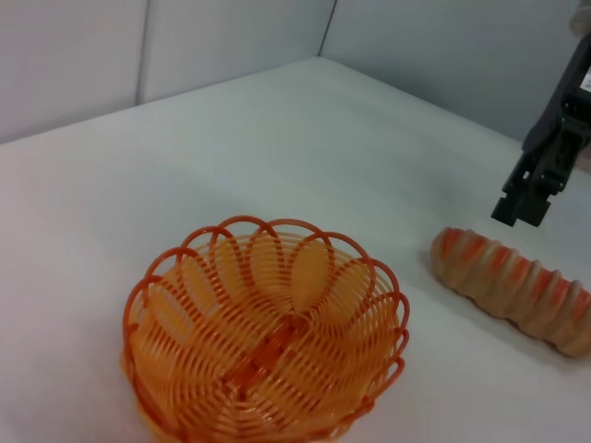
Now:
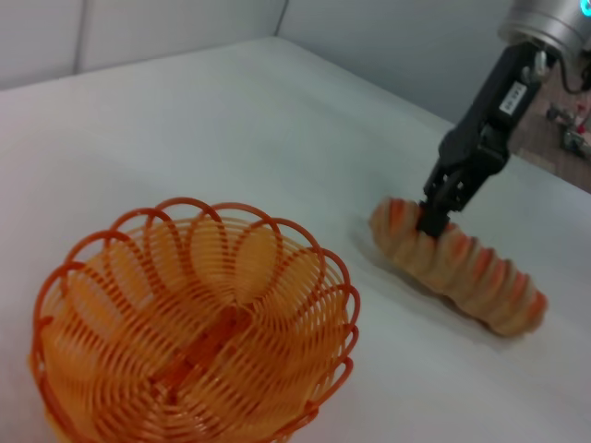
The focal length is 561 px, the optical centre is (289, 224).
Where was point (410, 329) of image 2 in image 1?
[459, 335]
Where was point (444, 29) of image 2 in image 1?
[486, 40]
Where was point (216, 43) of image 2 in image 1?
[264, 67]
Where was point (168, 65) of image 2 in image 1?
[221, 91]
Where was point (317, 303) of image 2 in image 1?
[369, 310]
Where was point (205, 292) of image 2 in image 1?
[265, 301]
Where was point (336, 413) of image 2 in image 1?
[390, 413]
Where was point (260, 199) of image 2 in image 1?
[311, 214]
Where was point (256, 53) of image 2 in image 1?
[302, 73]
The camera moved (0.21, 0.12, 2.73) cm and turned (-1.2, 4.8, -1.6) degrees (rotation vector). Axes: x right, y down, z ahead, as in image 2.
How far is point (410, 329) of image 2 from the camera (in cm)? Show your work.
Match in image 1: (459, 335)
Lens distortion: small
Without the rotation = (459, 335) rotated by (1.2, -4.8, 1.6) degrees = (405, 325)
Disparity in x = 405 − 410 = -5 px, too small to triangulate
Depth by eye ≈ 36.6 cm
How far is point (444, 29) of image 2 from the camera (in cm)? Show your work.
Match in image 1: (486, 40)
Lens distortion: small
Without the rotation = (486, 40) rotated by (1.2, -4.8, 1.6) degrees = (441, 37)
Disparity in y = 37 − 29 = 8 px, too small to triangulate
Depth by eye ≈ 74.8 cm
